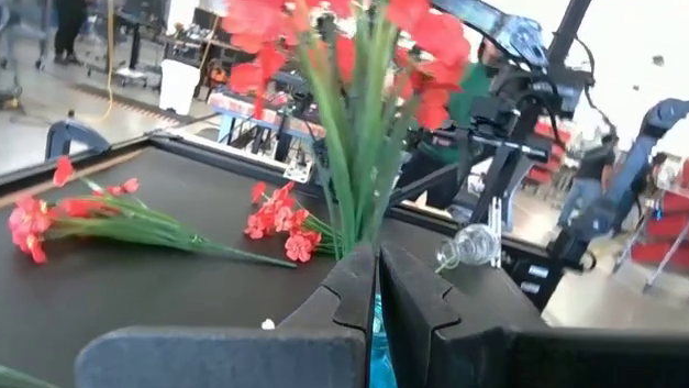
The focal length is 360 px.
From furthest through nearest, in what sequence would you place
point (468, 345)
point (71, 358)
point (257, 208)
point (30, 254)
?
1. point (257, 208)
2. point (30, 254)
3. point (71, 358)
4. point (468, 345)

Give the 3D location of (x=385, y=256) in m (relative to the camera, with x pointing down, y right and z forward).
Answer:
(0.016, 0.010, 0.091)

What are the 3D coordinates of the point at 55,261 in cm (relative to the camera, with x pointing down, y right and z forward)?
(6.7, -29.0, 35.5)

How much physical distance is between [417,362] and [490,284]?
0.610m

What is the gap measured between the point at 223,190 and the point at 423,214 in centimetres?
44.6

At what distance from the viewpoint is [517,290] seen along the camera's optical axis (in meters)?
0.623

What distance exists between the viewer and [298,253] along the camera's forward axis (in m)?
0.498

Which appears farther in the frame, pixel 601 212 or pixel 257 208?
pixel 601 212

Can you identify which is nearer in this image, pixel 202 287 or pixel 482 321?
pixel 482 321

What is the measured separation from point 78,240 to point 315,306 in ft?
1.456

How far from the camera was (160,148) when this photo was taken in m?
0.757

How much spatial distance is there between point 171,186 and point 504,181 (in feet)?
2.146

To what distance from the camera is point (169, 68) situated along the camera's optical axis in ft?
13.901

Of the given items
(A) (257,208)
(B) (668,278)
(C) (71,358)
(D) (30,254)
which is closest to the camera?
(C) (71,358)

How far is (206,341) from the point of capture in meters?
0.034

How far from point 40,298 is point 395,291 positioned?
363 millimetres

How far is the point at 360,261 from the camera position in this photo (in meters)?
0.087

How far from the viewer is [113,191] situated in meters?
0.438

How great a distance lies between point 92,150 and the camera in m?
0.604

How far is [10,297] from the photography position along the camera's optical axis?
0.300 metres

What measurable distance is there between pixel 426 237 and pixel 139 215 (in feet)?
1.726

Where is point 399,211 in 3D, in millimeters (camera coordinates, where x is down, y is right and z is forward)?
(40, 123, 799)

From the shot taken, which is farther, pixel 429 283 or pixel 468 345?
pixel 429 283
